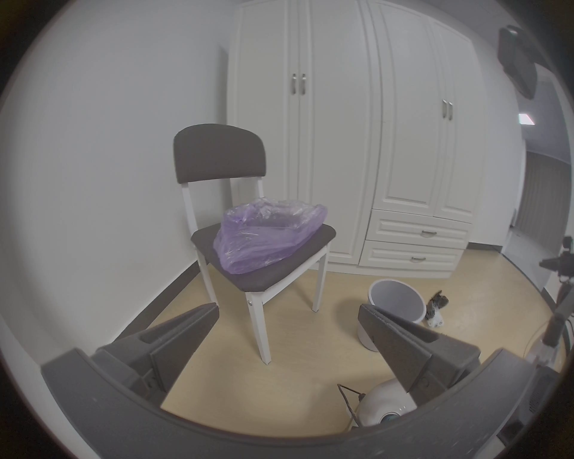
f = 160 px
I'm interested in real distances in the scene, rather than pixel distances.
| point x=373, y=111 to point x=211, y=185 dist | 1043 mm |
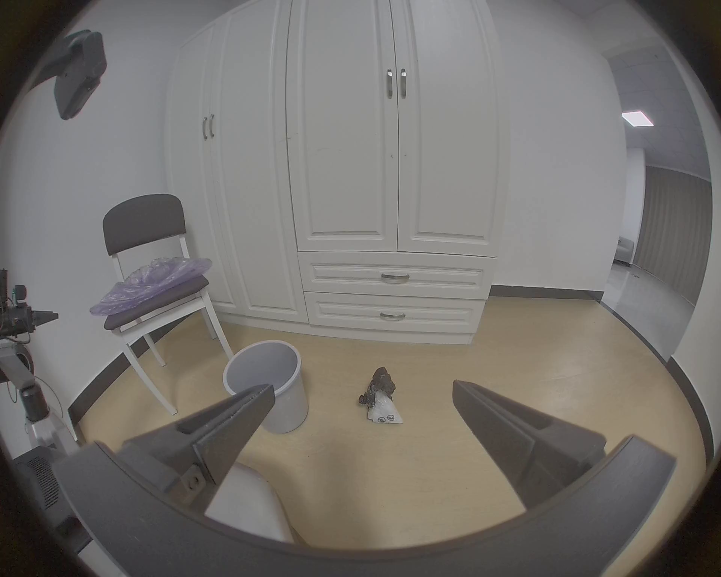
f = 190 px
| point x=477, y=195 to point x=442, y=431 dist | 791 mm |
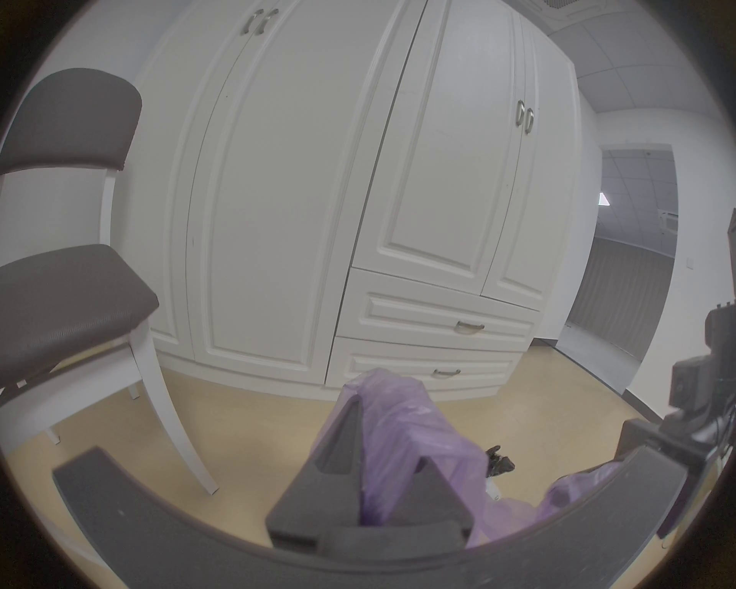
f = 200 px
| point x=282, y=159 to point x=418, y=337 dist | 557 mm |
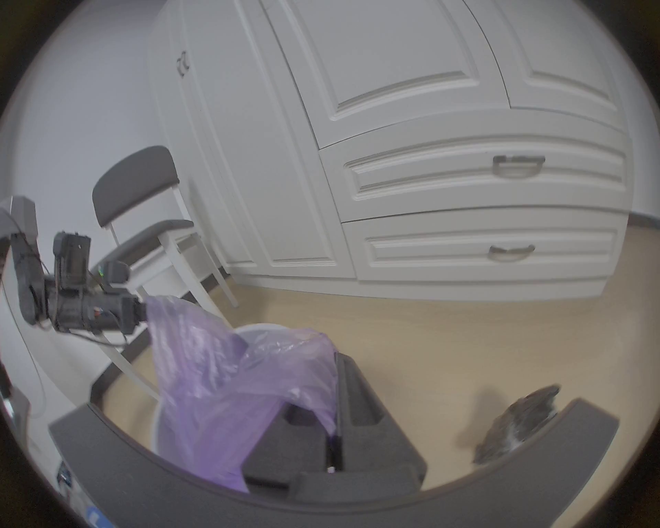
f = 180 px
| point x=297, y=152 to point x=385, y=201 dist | 244 mm |
